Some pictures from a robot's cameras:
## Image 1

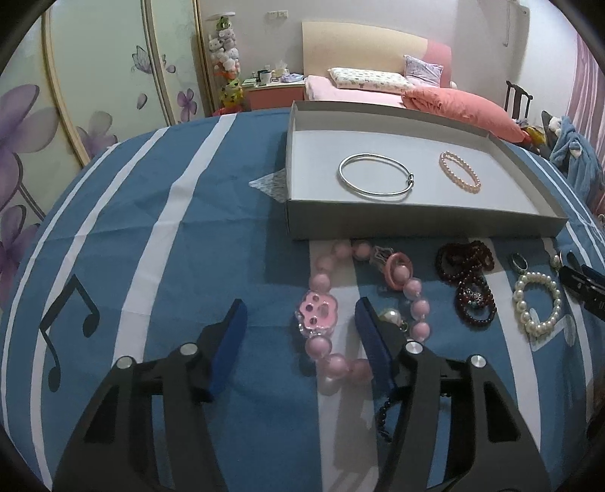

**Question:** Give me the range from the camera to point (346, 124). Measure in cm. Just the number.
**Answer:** 26.5

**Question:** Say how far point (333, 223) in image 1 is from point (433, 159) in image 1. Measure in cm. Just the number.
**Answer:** 18.3

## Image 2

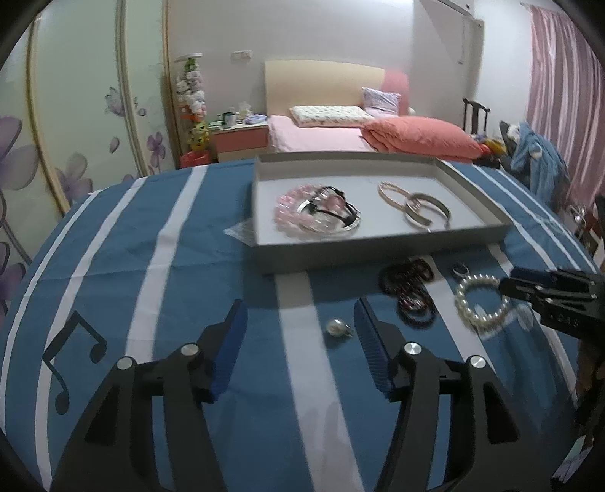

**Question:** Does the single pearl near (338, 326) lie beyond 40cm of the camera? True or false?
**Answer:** false

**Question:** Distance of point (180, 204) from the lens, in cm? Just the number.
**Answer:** 28.6

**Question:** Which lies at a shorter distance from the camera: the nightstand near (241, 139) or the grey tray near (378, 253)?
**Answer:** grey tray

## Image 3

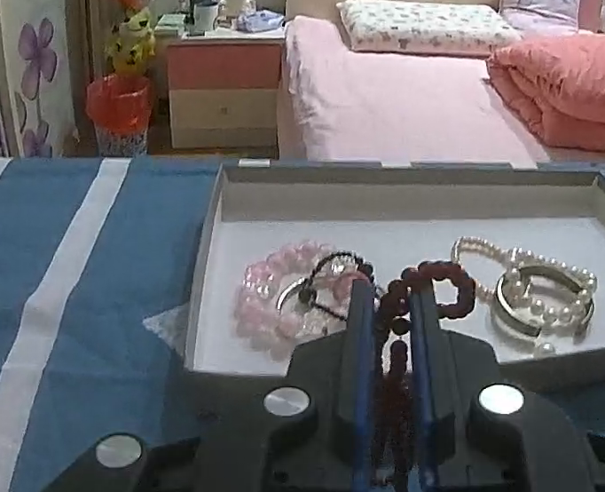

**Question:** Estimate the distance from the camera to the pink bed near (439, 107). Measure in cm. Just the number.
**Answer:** 142.6

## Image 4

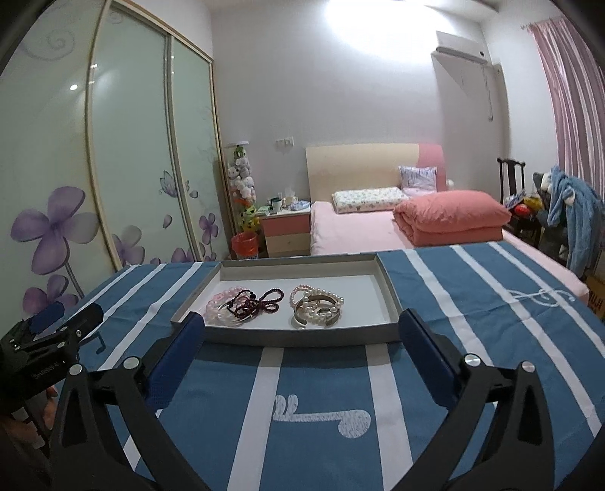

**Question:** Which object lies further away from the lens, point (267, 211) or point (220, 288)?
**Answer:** point (267, 211)

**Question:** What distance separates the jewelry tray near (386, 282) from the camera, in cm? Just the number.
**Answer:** 36.3

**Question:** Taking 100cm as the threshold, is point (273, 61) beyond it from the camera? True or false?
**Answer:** true

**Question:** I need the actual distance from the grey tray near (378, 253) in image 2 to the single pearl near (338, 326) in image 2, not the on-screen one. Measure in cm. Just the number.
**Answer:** 8.0

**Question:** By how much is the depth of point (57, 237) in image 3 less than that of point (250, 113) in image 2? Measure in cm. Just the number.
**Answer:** 143.0

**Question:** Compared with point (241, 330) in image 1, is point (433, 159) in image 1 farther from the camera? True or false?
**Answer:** true

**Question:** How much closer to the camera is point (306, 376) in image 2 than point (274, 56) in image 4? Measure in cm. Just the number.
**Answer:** 169.9

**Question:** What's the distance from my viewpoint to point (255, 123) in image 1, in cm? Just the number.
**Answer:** 29.1

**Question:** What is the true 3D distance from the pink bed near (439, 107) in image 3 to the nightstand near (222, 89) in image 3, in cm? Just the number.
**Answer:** 91.9

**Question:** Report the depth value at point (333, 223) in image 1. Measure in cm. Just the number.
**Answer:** 14.2

